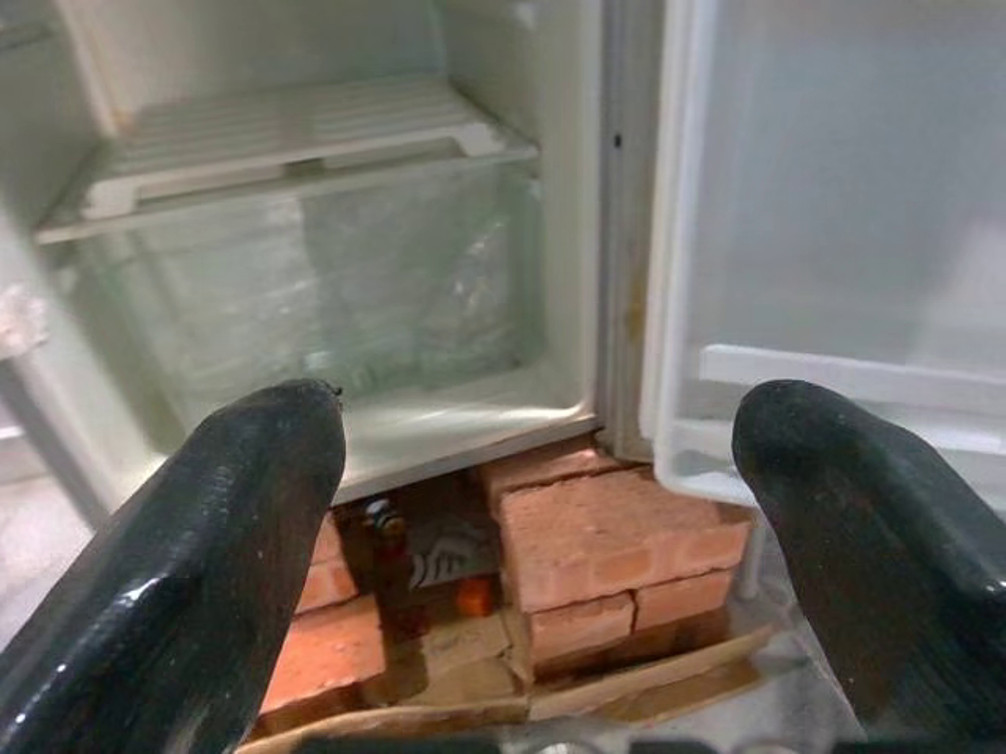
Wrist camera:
distance from camera to the crisper drawer seen at <374, 289> = 57 centimetres.
the crisper drawer seen at <374, 289> measured length = 35 centimetres.
